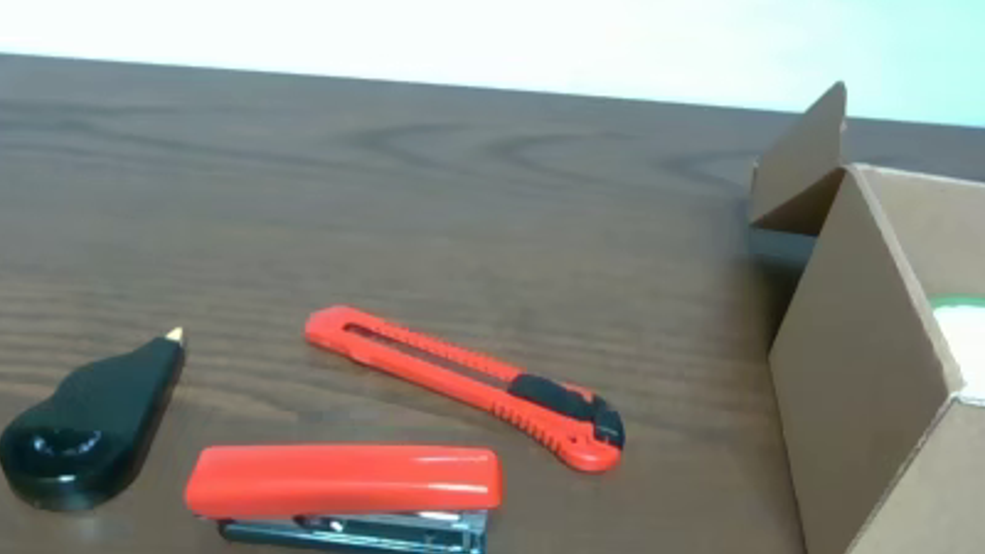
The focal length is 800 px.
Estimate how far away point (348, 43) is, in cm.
57.3
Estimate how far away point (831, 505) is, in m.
0.27
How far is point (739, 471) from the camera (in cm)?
32.1
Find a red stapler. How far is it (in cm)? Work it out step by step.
Position in the image: (341, 496)
Opposite edges: (188, 486), (495, 506)
Size in pixels = √((495 - 188)² + (506 - 486)²) = 308 px
Real size ≈ 10.0 cm
Distance = focal length × real size / size in pixels = 800 × 10.0 / 308 = 26.0 cm
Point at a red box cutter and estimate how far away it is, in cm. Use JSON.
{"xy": [555, 409], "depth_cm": 32.0}
